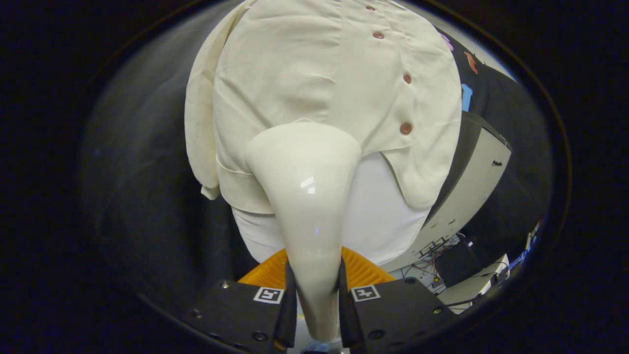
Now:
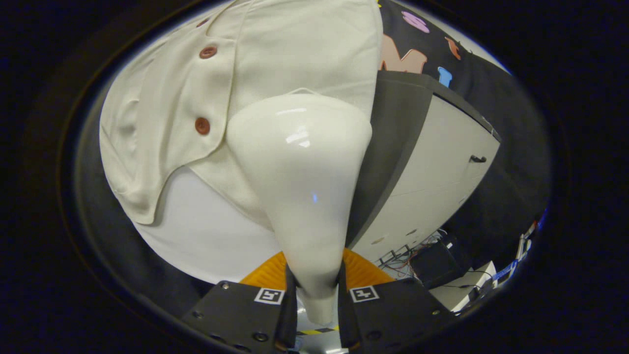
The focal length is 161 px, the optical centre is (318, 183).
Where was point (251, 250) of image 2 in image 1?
[381, 227]
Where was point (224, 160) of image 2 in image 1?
[403, 152]
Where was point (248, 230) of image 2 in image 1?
[392, 206]
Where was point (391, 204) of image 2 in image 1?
[454, 192]
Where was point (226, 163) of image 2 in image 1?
[404, 154]
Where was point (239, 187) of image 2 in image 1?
[404, 171]
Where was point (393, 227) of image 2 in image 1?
[446, 213]
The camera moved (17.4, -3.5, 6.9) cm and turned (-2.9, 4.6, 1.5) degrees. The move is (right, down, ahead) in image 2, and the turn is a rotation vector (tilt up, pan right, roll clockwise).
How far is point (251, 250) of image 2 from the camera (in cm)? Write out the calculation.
Same point in image 1: (381, 227)
Lens distortion: too large to triangulate
Estimated depth ≈ 18.3 cm
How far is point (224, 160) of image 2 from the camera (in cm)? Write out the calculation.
Same point in image 1: (403, 152)
Lens distortion: too large to triangulate
Estimated depth ≈ 11.9 cm
